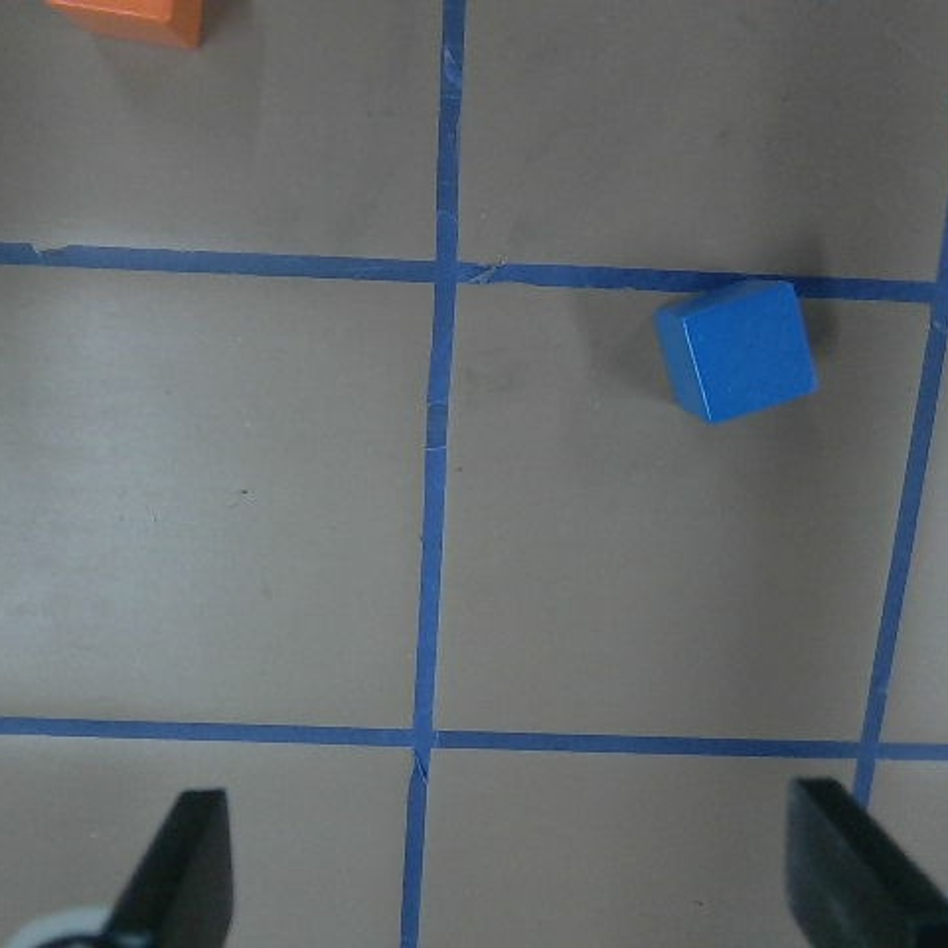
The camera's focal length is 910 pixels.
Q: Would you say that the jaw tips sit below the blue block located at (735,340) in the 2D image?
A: yes
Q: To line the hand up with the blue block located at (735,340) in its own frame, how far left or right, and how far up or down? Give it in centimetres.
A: right by 11.5, then up by 9.3
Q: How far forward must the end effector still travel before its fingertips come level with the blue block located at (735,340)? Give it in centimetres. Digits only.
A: 23.8
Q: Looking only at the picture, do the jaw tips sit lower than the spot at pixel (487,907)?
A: no
